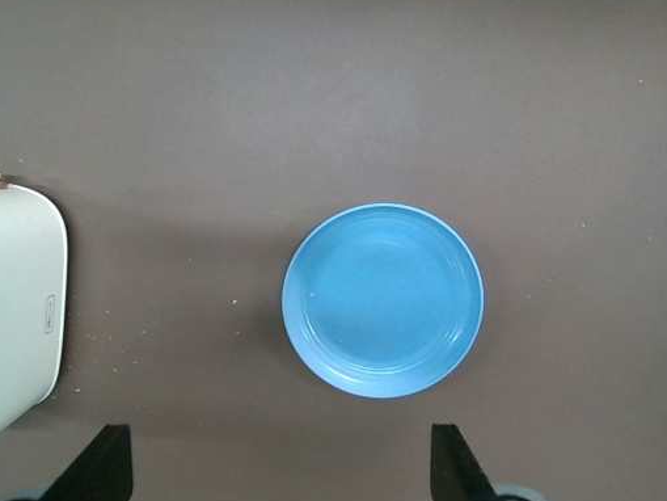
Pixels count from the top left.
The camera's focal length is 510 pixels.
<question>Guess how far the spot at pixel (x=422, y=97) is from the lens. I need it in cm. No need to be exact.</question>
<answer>50 cm</answer>
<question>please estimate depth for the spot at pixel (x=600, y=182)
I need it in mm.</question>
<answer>517 mm</answer>
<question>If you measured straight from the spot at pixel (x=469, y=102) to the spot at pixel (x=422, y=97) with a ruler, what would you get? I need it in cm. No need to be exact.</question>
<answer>5 cm</answer>
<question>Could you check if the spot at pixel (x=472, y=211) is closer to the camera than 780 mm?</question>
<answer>yes</answer>
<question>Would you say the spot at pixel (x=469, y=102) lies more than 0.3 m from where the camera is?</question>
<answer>yes</answer>
